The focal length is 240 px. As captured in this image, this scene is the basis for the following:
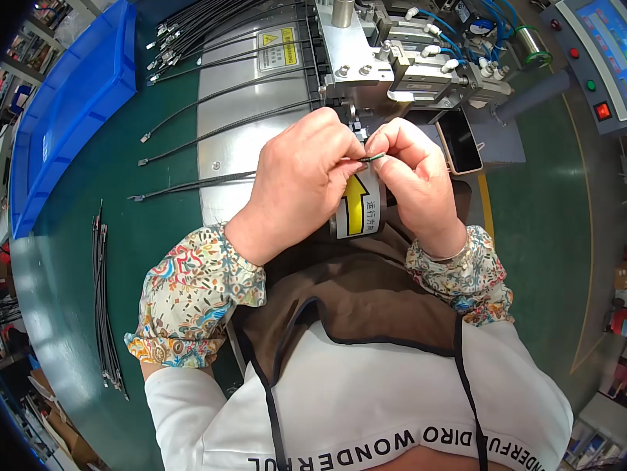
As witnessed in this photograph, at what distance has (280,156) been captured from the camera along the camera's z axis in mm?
155

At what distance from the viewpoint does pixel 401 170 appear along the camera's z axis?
0.17m

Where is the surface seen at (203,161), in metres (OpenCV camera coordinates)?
(-0.136, -0.089, 0.266)

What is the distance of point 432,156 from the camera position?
0.17 metres

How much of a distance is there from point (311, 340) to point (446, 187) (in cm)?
17.6

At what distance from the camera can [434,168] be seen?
167 millimetres

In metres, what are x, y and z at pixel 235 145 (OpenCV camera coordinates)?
(-0.094, -0.107, 0.264)

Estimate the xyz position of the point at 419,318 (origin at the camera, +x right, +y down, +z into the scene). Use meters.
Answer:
(0.100, 0.080, 0.205)

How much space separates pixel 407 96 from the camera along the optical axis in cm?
22.3

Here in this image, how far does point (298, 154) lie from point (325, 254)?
0.37 meters

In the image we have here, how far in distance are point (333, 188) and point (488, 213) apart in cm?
132.0

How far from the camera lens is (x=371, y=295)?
25.3cm

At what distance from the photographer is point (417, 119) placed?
0.39 m

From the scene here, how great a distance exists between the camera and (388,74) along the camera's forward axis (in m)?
0.18

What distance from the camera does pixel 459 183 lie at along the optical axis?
0.54 m

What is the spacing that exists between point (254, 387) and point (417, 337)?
0.480ft
